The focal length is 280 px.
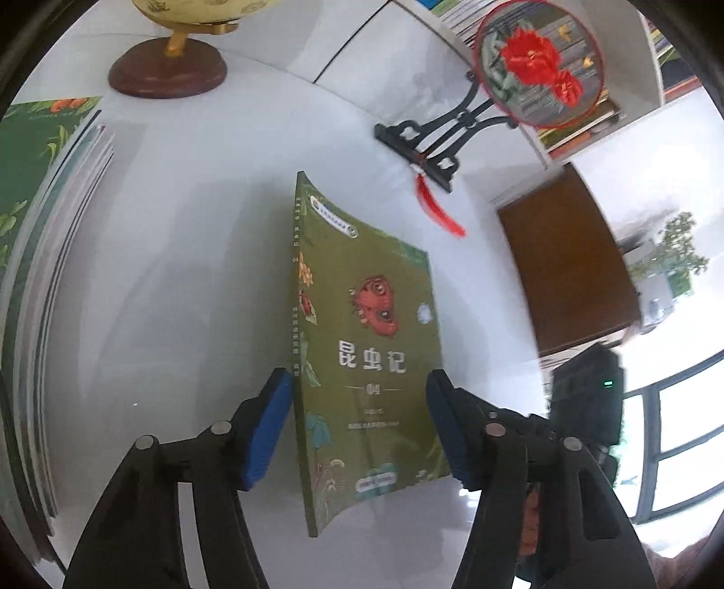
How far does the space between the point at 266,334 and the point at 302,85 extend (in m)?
0.336

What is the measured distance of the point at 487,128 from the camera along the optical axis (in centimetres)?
39.4

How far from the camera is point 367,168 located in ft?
0.971

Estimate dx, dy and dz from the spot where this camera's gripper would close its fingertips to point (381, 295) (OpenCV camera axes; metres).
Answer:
(0.014, -0.039, 0.045)

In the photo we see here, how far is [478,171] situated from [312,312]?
1.753 feet

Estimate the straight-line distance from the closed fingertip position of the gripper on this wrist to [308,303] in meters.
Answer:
0.042

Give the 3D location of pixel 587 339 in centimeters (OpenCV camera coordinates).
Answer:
(44.2, 7.2, 40.0)

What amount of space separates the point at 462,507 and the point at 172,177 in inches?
14.98

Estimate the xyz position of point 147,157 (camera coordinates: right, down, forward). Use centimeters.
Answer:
(-15.3, -10.4, 13.7)

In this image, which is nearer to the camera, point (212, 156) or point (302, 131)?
point (212, 156)

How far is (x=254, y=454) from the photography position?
0.223 ft

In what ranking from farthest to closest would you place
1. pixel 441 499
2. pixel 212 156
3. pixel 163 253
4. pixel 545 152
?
1. pixel 545 152
2. pixel 441 499
3. pixel 212 156
4. pixel 163 253

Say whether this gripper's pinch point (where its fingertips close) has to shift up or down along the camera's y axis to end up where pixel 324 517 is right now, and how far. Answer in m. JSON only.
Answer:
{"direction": "down", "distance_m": 0.059}

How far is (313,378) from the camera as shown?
0.399 feet

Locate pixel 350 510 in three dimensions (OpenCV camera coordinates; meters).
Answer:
(-0.006, 0.139, 0.148)

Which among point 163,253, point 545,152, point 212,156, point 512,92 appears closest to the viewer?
point 163,253

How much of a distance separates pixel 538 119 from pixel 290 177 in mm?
361

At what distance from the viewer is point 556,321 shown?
456 millimetres

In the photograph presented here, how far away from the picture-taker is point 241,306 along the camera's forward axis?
15.6cm

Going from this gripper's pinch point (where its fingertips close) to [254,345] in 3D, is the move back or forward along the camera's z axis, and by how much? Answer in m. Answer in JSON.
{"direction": "forward", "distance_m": 0.021}

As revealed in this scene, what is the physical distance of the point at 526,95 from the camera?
9.76 inches

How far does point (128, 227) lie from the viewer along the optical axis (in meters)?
0.121

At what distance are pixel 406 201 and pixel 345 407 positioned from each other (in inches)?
10.48

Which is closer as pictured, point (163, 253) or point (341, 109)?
point (163, 253)

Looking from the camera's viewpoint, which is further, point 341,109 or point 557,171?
point 557,171

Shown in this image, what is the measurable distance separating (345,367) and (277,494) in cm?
8.7

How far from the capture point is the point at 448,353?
0.878 ft
